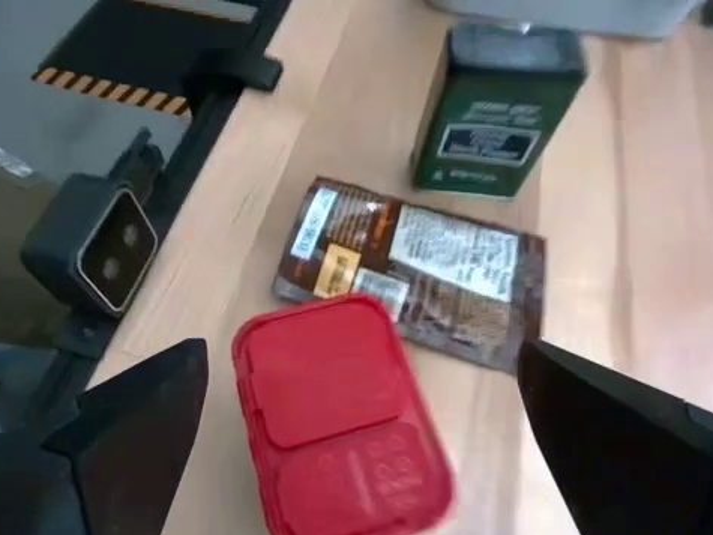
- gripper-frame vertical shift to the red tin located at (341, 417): 23 mm down
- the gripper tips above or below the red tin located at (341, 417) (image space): above
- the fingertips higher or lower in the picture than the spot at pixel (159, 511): higher
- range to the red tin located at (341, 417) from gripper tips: 25 mm
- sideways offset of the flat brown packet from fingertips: 36 mm to the right
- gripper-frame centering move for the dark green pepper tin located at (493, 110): 67 mm to the right; 48 mm up
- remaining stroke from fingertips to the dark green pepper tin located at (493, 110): 131 mm
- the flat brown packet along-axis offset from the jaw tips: 118 mm
